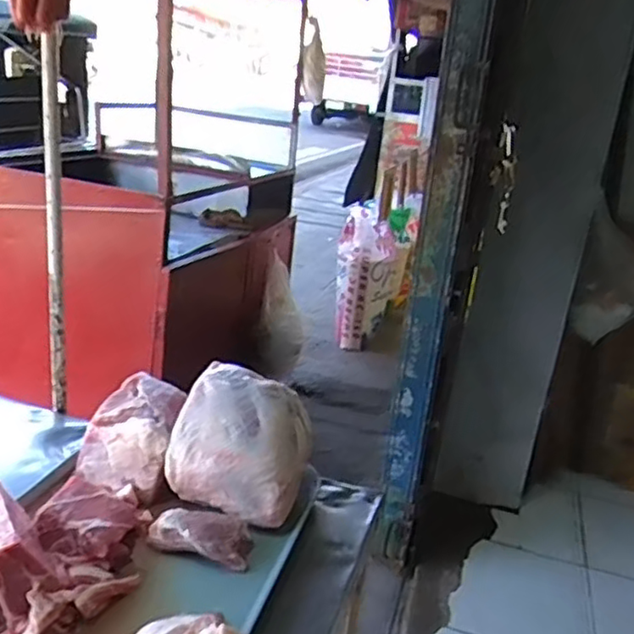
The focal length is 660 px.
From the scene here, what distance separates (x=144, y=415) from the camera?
0.842 m

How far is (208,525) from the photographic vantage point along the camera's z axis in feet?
2.457

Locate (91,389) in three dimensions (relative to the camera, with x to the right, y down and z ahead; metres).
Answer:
(-0.553, 0.177, 1.613)

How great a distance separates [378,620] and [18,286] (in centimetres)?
127.3

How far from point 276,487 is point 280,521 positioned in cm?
4.4

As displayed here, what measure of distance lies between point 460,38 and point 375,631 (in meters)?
1.356

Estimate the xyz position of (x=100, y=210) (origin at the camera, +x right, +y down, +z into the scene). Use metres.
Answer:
(-0.506, -0.248, 1.538)

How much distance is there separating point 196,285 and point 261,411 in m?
1.293

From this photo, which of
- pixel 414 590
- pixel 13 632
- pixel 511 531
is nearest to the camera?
pixel 13 632

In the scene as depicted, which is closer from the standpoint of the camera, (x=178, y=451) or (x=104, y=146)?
(x=178, y=451)

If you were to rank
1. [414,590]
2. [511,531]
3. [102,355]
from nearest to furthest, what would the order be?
[102,355]
[414,590]
[511,531]

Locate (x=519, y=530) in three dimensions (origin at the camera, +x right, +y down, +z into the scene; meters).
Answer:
(0.612, 0.645, 1.994)

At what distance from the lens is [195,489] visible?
0.808 m

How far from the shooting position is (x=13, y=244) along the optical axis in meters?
1.719

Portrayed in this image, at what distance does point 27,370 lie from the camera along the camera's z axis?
1.794m

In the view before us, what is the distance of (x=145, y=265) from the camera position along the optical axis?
1602mm

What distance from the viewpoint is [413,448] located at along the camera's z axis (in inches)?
66.03

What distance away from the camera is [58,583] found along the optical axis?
2.164 ft

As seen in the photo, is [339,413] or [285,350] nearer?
[285,350]

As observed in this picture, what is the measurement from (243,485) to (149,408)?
163 mm

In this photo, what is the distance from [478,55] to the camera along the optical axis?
1.236 m

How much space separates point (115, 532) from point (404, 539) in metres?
1.230

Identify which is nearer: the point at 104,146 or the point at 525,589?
the point at 525,589
